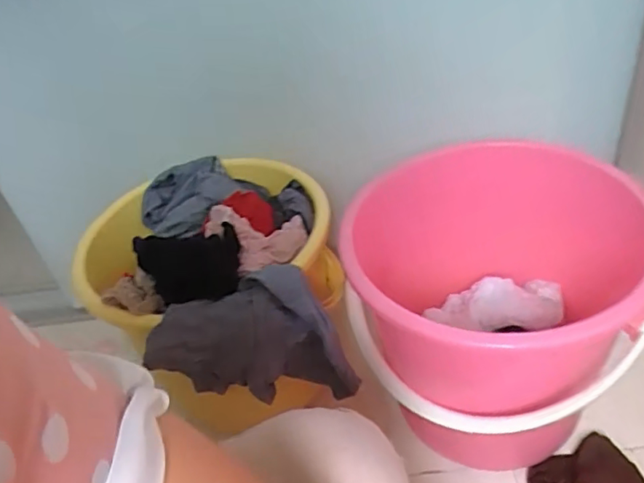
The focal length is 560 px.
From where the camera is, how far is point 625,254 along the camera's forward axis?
0.77 metres

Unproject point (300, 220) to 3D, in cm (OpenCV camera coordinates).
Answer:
(-2.7, -2.6, 71.8)

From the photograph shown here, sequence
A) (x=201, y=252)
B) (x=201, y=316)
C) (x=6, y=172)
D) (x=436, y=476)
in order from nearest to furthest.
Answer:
(x=201, y=316) → (x=201, y=252) → (x=436, y=476) → (x=6, y=172)

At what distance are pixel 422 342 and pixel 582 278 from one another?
0.41 m

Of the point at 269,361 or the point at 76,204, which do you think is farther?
the point at 76,204

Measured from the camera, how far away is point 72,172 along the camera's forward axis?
1.07 meters

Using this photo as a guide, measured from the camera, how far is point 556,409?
21.28 inches

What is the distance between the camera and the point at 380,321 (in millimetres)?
565

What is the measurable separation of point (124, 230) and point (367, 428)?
598mm

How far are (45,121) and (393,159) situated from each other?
589 mm

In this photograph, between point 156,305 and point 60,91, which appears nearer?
point 156,305

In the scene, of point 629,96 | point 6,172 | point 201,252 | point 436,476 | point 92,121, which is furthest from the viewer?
point 6,172

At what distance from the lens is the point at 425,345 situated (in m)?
0.54

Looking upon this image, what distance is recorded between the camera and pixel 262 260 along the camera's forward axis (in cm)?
65.6

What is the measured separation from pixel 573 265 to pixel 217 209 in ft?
1.71

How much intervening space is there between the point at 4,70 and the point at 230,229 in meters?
0.54

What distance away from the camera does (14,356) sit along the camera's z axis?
0.538 feet

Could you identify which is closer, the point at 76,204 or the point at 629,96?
the point at 629,96

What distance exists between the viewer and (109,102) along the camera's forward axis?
87.6 cm

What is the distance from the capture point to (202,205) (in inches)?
31.33

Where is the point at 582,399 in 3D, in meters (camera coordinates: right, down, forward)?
(0.251, 0.153, 0.530)

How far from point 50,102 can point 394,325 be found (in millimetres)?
699

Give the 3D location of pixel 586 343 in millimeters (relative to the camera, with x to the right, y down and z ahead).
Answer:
(241, 94, 503)
